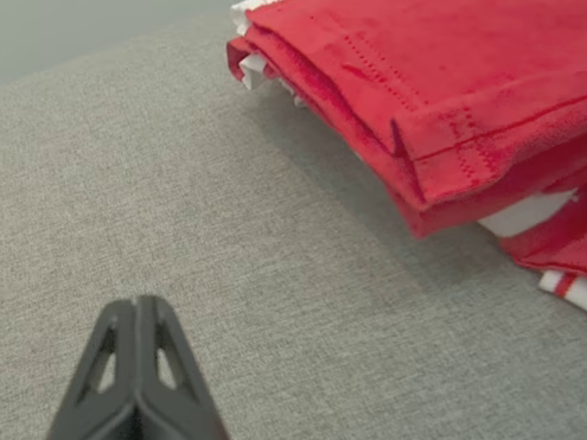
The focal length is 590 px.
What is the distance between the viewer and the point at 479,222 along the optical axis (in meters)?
0.211

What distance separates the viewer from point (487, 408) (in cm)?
17.5

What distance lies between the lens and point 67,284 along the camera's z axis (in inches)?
8.27

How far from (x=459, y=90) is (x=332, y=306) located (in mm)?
74

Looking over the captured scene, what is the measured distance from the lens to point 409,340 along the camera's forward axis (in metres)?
0.190

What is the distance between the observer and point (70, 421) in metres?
0.070

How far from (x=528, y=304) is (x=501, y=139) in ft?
0.179

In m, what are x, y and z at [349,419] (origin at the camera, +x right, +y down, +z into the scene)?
(0.015, 0.056, 0.172)

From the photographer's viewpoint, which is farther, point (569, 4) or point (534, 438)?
point (569, 4)

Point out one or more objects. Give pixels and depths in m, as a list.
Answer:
- garment [530,69]: 0.192 m

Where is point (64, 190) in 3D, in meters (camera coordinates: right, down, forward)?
(-0.103, -0.015, 0.256)

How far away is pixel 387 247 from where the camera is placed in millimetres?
218

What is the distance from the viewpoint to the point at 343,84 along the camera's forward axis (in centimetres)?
20.7

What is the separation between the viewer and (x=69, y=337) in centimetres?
19.2

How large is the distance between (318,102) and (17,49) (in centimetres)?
58.5

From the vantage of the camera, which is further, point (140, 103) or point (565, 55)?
point (140, 103)

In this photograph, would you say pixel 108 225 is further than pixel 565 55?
Yes

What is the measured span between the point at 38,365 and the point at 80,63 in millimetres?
270
